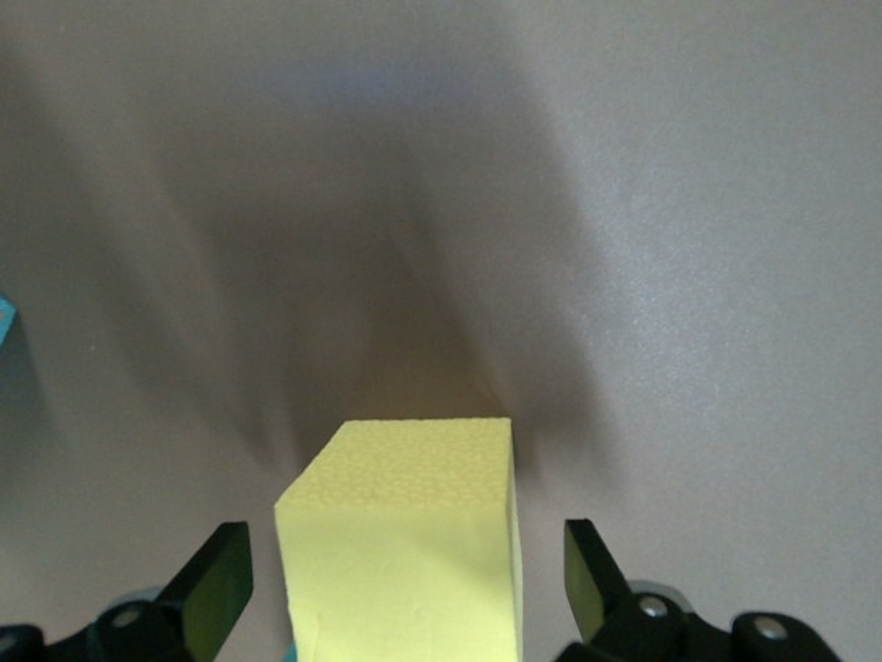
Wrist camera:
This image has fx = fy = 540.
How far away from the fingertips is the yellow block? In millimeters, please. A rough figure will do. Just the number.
43
